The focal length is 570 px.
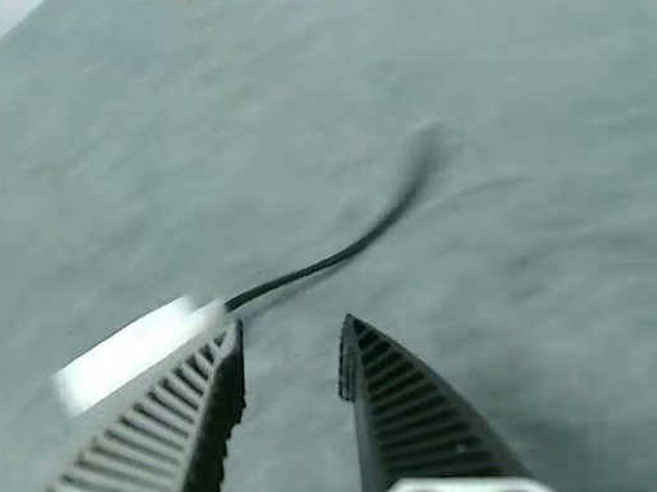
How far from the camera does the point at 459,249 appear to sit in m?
0.228

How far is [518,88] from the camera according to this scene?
27.9 cm

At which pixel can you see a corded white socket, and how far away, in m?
[130, 357], 0.205 m

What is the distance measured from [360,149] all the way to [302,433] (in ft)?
0.447

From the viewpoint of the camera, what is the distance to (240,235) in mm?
250

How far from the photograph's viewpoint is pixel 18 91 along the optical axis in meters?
0.350

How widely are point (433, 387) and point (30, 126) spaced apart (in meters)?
0.308

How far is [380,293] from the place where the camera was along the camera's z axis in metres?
0.221

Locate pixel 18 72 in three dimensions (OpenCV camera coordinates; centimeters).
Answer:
(-20.3, -11.4, 36.4)

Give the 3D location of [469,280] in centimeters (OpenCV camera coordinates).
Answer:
(5.3, 1.3, 21.9)

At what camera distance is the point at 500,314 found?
208 mm

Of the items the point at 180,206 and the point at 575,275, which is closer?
the point at 575,275

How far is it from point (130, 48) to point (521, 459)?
0.324m

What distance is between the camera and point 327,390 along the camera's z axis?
201 mm

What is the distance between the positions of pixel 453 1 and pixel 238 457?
275 millimetres

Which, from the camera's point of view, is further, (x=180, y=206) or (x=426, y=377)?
(x=180, y=206)

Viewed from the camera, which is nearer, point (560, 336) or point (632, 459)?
point (632, 459)

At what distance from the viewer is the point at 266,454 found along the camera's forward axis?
0.191 meters
